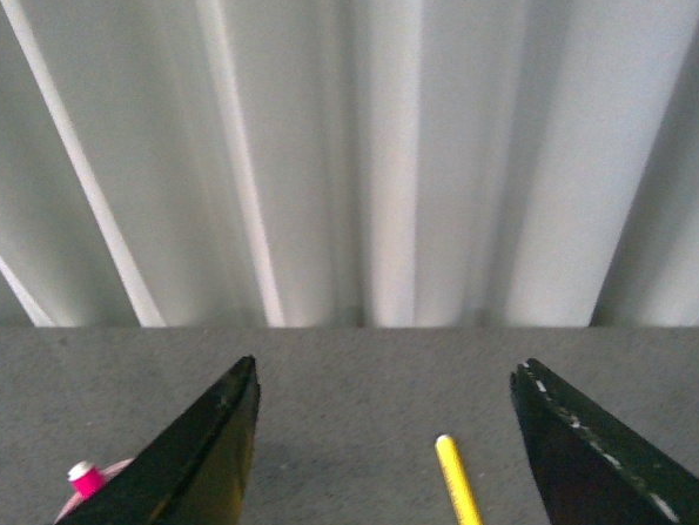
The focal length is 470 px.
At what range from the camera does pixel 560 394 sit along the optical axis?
8.4cm

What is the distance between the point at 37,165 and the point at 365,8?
14.59 inches

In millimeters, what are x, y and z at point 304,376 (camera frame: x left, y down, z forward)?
(50, 128, 523)

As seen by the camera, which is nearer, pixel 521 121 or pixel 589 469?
pixel 589 469

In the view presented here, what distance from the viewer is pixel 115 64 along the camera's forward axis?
1.308 feet

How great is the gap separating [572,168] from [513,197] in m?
0.067

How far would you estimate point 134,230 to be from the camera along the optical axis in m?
0.480

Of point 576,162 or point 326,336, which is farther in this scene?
point 326,336

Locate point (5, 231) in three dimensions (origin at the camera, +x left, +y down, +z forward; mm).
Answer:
(365, -32, 485)

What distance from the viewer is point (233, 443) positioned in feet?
0.272

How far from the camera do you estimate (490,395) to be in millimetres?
486

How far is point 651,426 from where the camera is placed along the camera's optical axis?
0.445m

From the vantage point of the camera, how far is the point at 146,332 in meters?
0.595

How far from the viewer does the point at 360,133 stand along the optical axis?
1.481 feet

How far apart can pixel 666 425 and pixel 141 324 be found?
0.619 meters

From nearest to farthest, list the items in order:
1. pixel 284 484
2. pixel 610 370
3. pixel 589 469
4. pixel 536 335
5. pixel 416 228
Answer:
1. pixel 589 469
2. pixel 284 484
3. pixel 416 228
4. pixel 610 370
5. pixel 536 335

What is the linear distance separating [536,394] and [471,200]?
408 millimetres

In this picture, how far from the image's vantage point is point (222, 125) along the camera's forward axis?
1.404ft

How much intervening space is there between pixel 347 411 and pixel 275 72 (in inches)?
13.06

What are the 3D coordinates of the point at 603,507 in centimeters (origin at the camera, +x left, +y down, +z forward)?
(-3.8, 3.7, 7.1)

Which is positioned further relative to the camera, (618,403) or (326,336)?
(326,336)

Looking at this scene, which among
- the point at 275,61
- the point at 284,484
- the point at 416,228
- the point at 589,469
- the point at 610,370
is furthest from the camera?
the point at 610,370

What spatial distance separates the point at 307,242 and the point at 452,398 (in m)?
0.225
